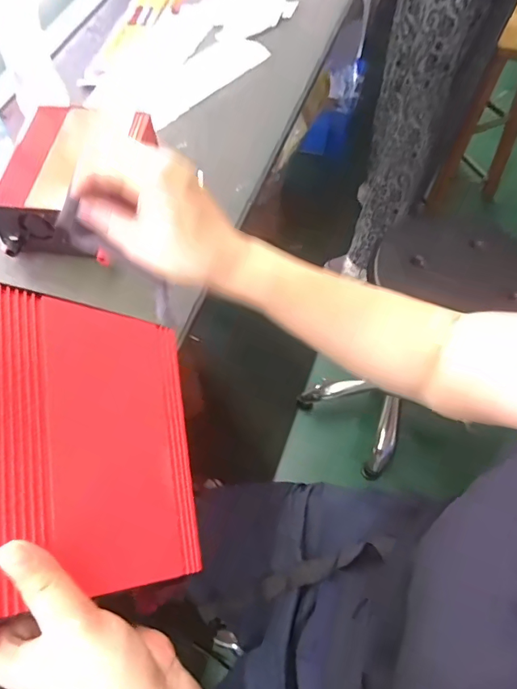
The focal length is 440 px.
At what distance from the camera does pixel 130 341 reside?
0.953 feet

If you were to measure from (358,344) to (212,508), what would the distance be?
308mm

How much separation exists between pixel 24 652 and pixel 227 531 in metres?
0.354

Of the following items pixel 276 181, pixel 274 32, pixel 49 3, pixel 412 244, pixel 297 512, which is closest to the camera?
pixel 297 512

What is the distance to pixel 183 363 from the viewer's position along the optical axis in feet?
3.785

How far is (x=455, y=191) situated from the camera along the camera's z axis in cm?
159.3

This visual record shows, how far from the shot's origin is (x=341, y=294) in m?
0.374

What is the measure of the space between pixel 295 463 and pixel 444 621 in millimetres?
960

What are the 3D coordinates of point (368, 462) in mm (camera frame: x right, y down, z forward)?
(277, 317, 1117)

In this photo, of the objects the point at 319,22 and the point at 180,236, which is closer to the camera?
the point at 180,236

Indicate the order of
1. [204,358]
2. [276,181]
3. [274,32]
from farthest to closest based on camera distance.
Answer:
[276,181]
[204,358]
[274,32]

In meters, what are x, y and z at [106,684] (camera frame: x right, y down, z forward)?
(-0.073, 0.163, 0.181)

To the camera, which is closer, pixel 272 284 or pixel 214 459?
pixel 272 284

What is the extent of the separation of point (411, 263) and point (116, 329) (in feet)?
2.244

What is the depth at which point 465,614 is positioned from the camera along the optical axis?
219mm

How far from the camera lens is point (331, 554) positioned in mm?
412

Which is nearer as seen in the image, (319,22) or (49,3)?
(319,22)

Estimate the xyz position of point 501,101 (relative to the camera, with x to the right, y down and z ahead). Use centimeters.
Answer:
(92.6, -90.0, 197.9)

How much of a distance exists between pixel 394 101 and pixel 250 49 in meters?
0.512

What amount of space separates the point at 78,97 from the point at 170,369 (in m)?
0.550

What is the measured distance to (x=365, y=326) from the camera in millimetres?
369

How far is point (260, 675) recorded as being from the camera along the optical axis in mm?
389

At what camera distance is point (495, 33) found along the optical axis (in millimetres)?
1166
